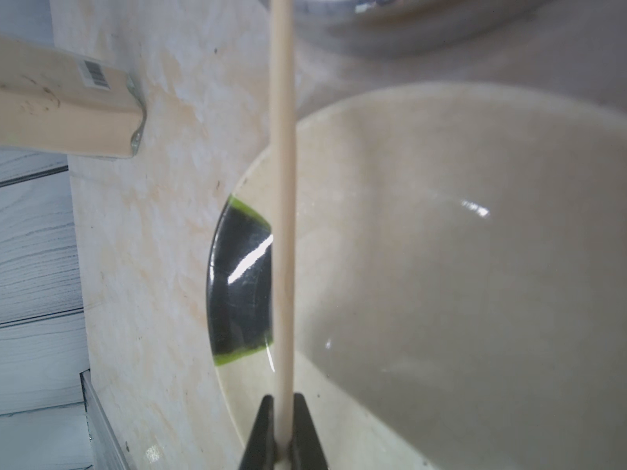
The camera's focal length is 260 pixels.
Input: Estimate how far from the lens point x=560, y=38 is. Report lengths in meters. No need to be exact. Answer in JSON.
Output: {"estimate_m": 0.06}
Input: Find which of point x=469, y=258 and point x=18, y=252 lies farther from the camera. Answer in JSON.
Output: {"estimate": "point x=18, y=252"}
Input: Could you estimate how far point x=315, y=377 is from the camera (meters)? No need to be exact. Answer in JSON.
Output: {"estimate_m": 0.11}
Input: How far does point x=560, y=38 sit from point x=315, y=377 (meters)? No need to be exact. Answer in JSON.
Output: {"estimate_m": 0.11}
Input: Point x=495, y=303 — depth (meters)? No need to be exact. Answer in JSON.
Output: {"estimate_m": 0.07}
